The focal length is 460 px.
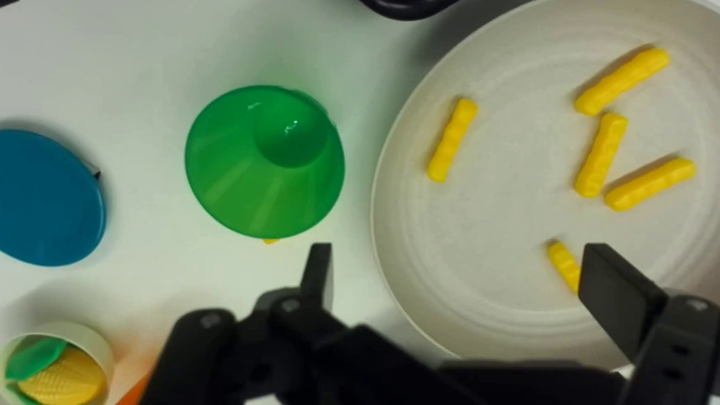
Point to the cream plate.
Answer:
(507,186)

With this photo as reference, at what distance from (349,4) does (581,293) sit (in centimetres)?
19.9

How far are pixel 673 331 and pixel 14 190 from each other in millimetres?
363

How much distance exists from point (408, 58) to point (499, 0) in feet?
0.20

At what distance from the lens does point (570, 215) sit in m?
0.31

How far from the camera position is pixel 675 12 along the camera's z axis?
0.24 metres

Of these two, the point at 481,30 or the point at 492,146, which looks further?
the point at 492,146

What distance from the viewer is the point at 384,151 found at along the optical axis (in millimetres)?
265

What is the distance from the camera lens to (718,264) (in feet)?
1.00

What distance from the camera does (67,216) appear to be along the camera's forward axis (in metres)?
0.31

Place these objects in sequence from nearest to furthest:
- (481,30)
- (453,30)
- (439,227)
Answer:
(481,30), (453,30), (439,227)

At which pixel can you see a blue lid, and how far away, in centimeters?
(31, 199), 30.9 centimeters

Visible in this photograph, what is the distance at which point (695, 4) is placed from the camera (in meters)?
0.23

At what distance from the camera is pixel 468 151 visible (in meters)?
0.29

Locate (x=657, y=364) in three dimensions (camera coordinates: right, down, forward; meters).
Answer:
(0.056, 0.030, 0.086)

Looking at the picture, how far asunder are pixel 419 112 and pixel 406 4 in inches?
2.52

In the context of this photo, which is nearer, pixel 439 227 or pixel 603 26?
pixel 603 26

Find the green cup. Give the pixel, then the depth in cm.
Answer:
(263, 180), 28.3 cm

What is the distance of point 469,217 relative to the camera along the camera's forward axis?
31.1 cm

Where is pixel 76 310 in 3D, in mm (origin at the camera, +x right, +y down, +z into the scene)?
(-214, 82, 352)
